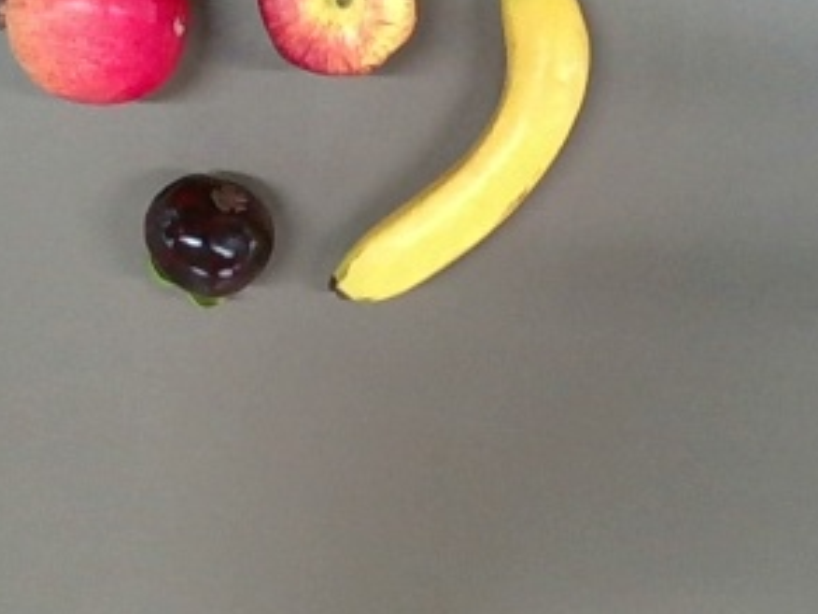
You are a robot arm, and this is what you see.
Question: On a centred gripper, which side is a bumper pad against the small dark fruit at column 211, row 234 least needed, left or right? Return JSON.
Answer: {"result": "right"}

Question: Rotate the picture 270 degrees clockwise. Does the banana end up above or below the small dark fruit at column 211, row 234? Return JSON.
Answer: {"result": "above"}

